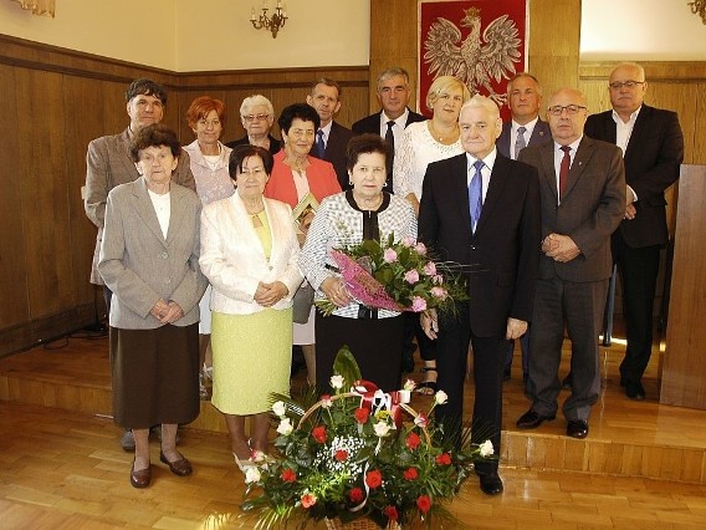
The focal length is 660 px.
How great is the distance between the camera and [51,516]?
7.47 ft

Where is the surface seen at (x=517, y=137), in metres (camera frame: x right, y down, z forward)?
(0.98, -0.76, 3.92)

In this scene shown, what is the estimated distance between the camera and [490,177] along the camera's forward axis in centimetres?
277

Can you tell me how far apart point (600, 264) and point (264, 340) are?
1.67m

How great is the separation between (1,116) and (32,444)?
234 centimetres

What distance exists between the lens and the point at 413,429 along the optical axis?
7.31 feet

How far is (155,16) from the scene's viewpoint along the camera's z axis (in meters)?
6.39

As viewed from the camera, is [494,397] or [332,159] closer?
[494,397]

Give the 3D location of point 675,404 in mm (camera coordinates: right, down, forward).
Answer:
(1862, 807, 3804)

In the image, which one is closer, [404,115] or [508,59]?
[404,115]

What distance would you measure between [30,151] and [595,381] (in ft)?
13.7

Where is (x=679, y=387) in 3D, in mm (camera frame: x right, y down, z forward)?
(1875, 703, 3787)

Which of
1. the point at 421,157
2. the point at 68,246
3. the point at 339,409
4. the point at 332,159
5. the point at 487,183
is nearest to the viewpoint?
the point at 339,409

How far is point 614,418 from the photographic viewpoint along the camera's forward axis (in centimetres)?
362

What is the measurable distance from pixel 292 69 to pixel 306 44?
0.90 ft

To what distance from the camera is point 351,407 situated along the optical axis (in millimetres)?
2242

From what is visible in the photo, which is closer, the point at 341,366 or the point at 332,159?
the point at 341,366

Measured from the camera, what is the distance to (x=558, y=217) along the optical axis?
3.21 metres

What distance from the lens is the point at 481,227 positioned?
2.75 meters

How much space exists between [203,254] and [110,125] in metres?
3.17

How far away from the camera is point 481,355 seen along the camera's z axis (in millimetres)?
2908

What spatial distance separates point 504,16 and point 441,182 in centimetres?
360

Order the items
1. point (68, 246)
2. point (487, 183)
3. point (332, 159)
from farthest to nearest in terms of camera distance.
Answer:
point (68, 246) > point (332, 159) > point (487, 183)
